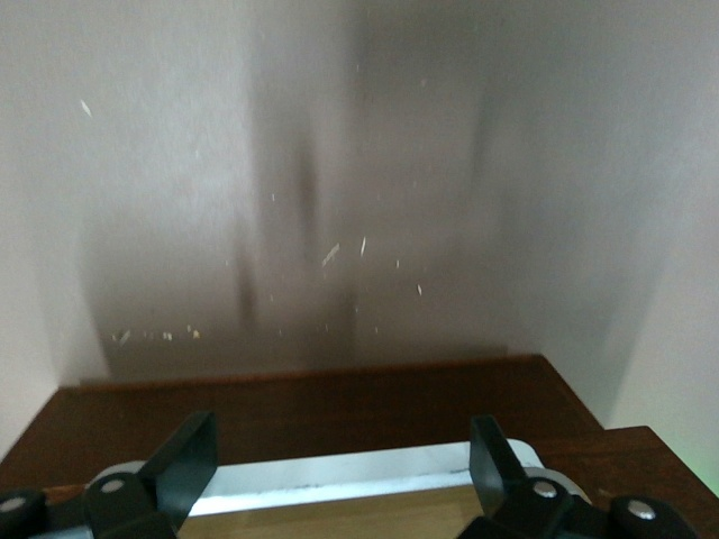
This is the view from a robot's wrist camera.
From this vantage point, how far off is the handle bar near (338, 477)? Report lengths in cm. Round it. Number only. 18
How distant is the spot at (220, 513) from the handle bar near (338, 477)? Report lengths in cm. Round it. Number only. 5
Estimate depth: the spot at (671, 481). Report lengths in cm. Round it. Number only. 22
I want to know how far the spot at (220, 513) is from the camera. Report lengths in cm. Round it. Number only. 17
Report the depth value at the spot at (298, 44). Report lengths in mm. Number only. 221
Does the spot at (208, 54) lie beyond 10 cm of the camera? Yes
